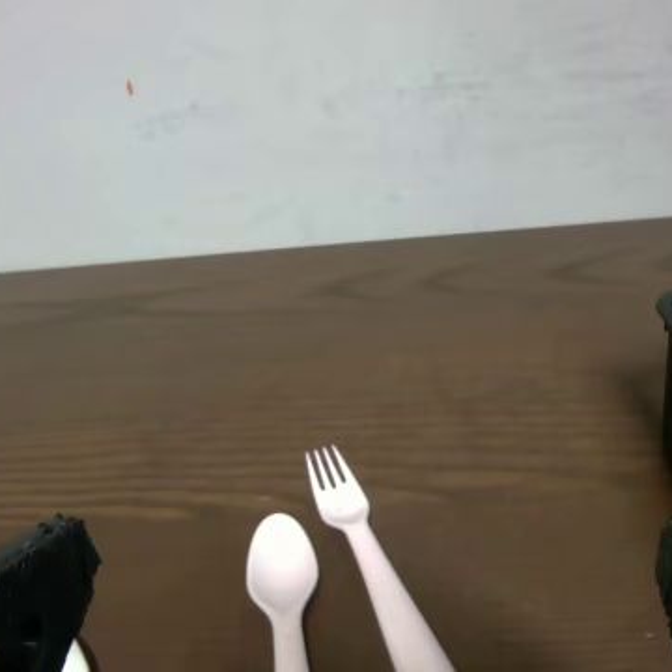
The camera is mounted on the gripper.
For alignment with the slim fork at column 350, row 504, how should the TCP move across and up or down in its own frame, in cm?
You'd move 1.0 cm left and 14.5 cm down.

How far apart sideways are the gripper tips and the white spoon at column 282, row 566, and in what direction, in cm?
That's 4.0 cm left.

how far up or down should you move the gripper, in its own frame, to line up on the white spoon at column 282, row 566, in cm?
Go 14.8 cm down.

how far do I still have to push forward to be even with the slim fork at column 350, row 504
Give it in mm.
Close to 173 mm.

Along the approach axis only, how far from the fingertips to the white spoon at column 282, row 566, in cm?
13.5 cm.

